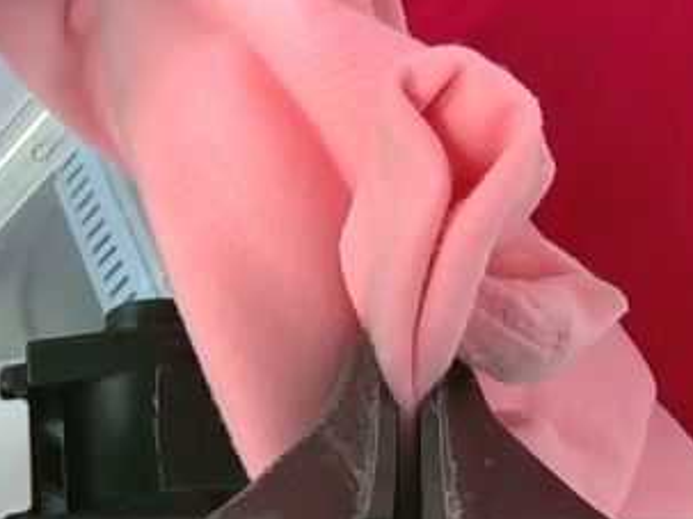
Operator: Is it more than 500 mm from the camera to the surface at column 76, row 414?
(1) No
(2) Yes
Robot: (1)
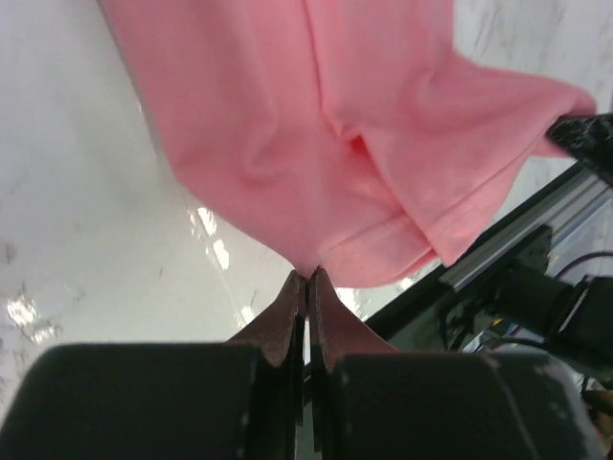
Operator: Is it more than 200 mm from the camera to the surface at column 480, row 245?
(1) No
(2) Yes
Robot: (2)
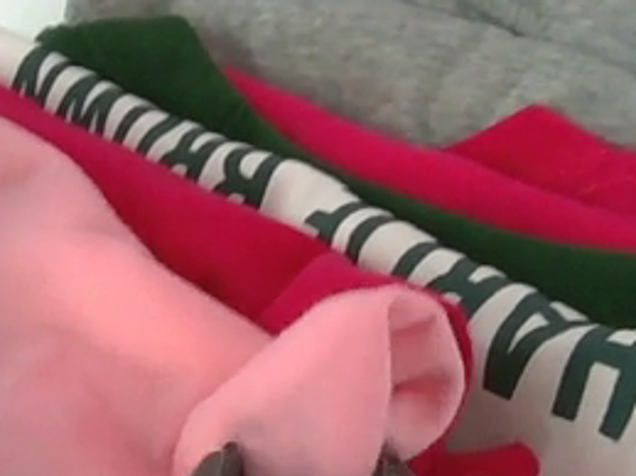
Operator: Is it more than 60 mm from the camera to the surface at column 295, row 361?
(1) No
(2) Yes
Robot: (2)
